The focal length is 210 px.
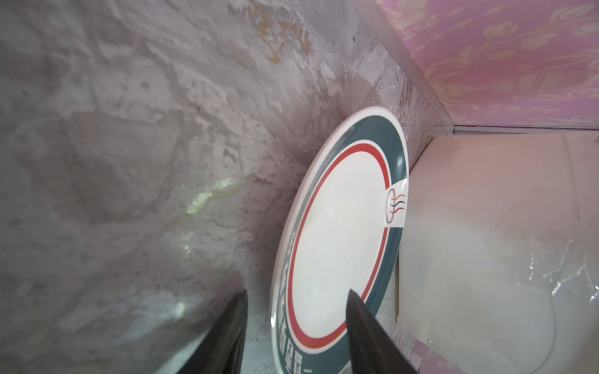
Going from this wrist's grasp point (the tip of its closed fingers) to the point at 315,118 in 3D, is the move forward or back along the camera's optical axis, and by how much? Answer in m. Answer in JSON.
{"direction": "forward", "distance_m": 0.025}

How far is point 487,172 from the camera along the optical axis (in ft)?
0.729

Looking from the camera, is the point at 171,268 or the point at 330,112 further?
the point at 330,112

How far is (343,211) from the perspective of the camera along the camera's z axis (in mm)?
151

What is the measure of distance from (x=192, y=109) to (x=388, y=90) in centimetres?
16.9

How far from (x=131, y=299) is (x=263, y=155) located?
67 mm

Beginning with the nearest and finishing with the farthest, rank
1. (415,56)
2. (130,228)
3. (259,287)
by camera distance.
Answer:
(130,228), (259,287), (415,56)

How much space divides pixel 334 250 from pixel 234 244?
0.268 ft

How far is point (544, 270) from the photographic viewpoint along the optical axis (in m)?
0.174

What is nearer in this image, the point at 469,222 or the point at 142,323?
the point at 142,323

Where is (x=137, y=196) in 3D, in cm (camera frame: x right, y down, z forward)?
(-4.9, 0.4, 6.4)

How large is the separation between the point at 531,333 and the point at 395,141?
0.225 m

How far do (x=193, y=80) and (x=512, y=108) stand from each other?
0.511 m

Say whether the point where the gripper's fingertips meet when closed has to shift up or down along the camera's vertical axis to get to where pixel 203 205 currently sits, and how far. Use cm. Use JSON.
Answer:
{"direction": "up", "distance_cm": 4.3}

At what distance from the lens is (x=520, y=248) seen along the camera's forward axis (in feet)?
0.594

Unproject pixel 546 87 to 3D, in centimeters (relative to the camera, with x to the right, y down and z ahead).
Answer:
(32.4, -11.6, 27.2)

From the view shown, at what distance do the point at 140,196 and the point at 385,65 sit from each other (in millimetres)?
187

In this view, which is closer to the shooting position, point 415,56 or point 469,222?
point 469,222

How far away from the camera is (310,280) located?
13.2 cm

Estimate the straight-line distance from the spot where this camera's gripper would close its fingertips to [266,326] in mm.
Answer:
37

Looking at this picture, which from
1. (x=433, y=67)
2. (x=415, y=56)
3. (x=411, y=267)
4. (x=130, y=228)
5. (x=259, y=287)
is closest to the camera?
(x=130, y=228)

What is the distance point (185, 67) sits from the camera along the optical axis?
0.068 meters

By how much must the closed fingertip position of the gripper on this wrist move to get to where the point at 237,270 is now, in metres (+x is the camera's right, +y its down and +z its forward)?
(-0.026, -0.014, 0.002)

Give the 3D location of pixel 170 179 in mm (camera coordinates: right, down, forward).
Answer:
(-42, -1, 70)

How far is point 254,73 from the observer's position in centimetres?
8.6

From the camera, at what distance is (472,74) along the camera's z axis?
0.863 feet

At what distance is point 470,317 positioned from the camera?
0.810 feet
